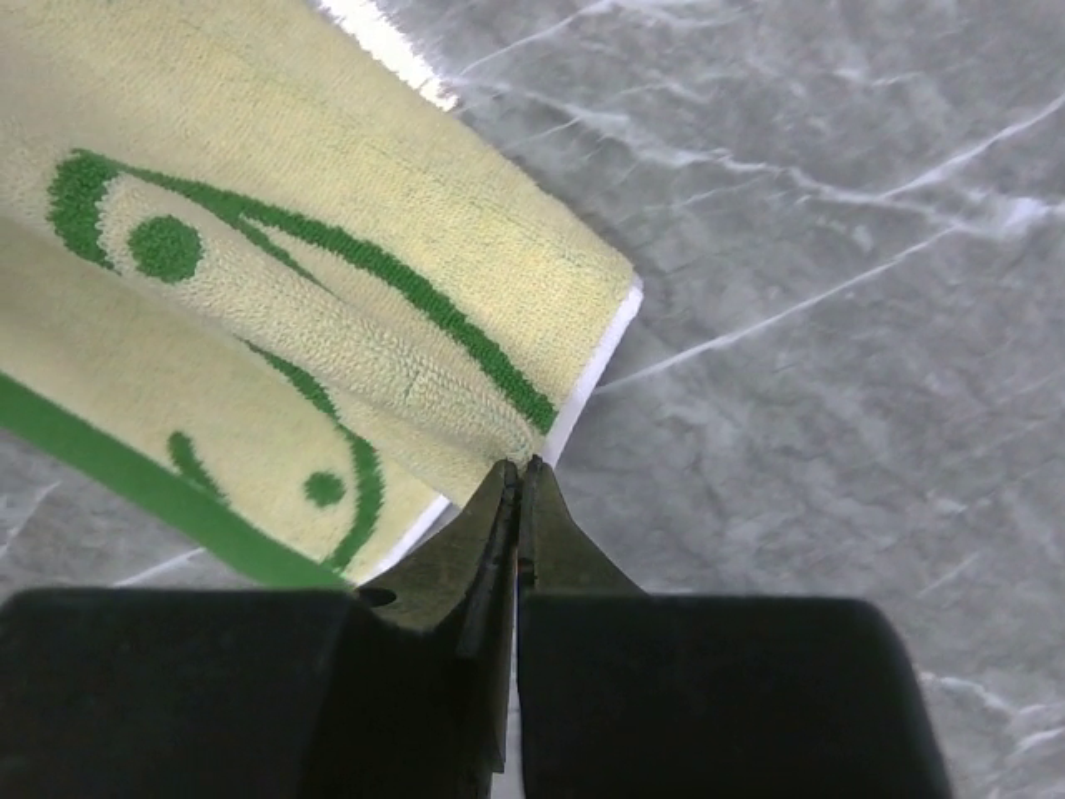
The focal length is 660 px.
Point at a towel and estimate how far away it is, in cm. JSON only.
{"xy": [293, 307], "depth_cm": 17.0}
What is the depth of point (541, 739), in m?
0.030
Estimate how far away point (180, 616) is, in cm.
3.3
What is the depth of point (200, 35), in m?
0.177
